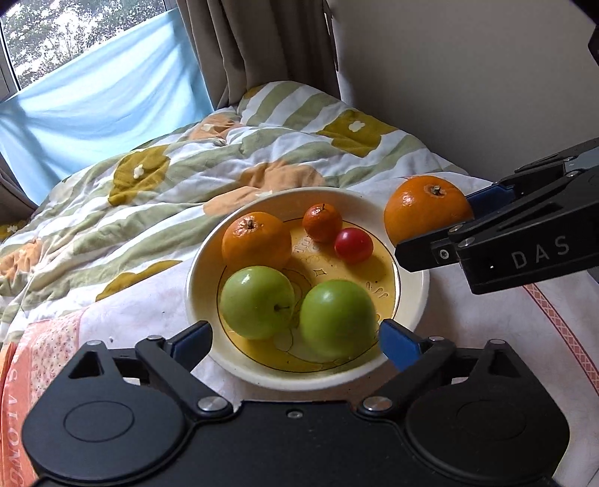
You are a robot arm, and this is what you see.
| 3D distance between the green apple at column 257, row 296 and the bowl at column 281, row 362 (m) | 0.055 |
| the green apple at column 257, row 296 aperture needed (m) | 0.052 |
